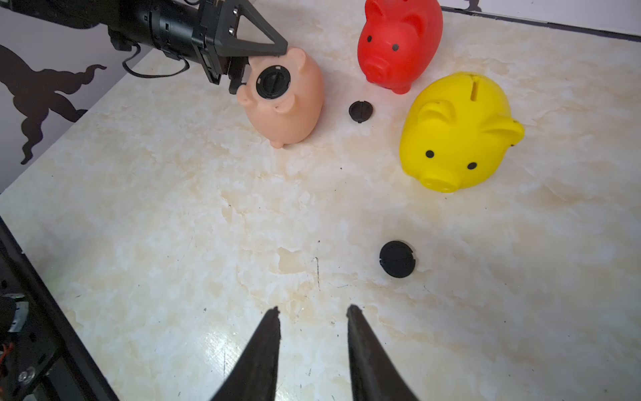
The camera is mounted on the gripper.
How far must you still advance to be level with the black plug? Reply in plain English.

The approach depth from the fingertips to the black plug is about 9.3 inches.

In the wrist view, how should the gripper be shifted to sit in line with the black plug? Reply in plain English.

To point right at the black plug, I need to shift 2.0 inches left and 3.1 inches up.

